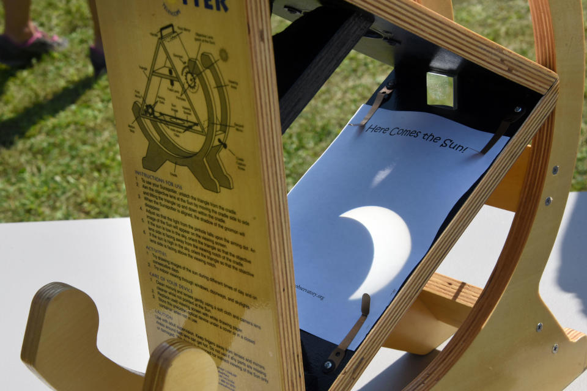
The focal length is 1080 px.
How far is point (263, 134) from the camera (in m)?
0.495
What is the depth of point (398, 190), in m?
0.636
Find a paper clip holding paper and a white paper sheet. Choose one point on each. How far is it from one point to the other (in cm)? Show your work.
Paper clip holding paper: pixel (348, 338), depth ≈ 58.9 cm
White paper sheet: pixel (376, 213), depth ≈ 64.0 cm
Difference in the image plane ≈ 7.0 cm
Depth difference = 64.0 - 58.9 = 5.1 cm
Distance = √(difference in the image plane² + depth difference²) = √(7.0² + 5.1²) = 8.7 cm
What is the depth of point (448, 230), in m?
0.590
